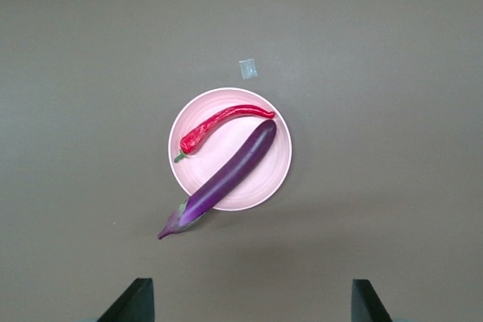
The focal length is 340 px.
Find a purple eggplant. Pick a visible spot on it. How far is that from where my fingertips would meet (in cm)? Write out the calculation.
Where the fingertips would meet: pixel (254, 286), depth ≈ 16.4 cm
Purple eggplant: pixel (254, 149), depth ≈ 52.6 cm
Forward = object depth − fingertip depth = 52.6 − 16.4 = 36.2 cm
Right of the fingertips ≈ -2.3 cm
Down from the fingertips ≈ -7.8 cm
Distance = √(forward² + right² + down²) = √(36.2² + (-2.3)² + (-7.8)²) = 37.1 cm
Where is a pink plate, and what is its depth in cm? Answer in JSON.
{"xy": [196, 168], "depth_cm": 56.1}
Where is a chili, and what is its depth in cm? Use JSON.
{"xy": [195, 138], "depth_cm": 53.8}
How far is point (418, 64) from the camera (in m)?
0.55
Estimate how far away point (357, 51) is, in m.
0.55
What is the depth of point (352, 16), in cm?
54.3
